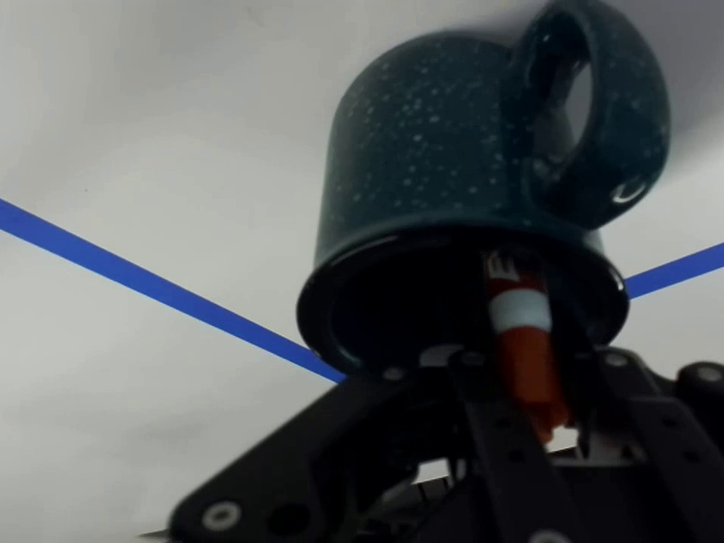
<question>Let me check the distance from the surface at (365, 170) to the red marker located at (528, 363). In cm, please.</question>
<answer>About 7.3 centimetres, straight-line.</answer>
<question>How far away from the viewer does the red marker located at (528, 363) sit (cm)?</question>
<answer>The camera is 13.7 centimetres from the red marker located at (528, 363).</answer>
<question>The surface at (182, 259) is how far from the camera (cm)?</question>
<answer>30.6 centimetres or so.</answer>
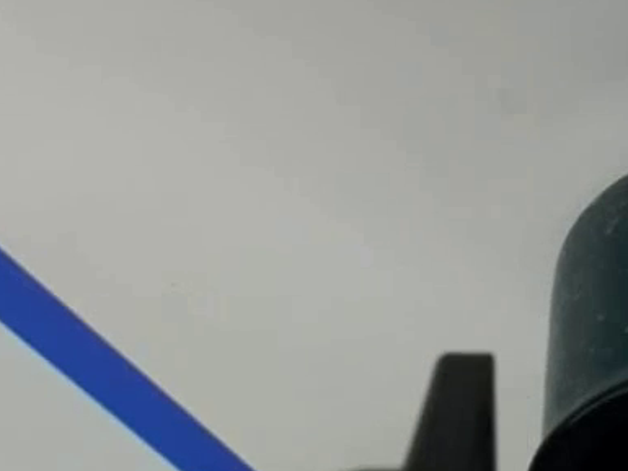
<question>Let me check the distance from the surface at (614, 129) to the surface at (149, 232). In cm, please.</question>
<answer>About 14.3 centimetres, straight-line.</answer>
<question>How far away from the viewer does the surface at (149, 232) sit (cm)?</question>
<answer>The camera is 37.7 centimetres from the surface at (149, 232).</answer>
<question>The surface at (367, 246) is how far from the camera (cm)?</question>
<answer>36.5 centimetres or so.</answer>
